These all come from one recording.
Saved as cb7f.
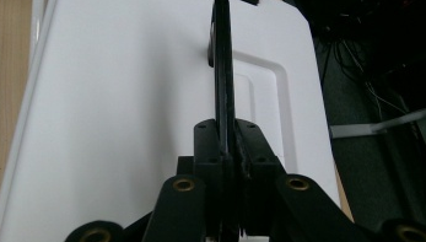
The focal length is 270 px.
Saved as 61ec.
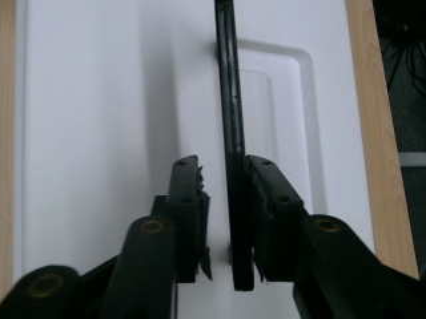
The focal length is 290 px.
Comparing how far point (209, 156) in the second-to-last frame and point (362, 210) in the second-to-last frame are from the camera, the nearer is point (209, 156) in the second-to-last frame.
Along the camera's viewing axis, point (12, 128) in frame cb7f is 0.264 meters out.
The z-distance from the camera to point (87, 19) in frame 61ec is 0.194 meters.
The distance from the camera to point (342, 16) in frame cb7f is 1.680 meters.
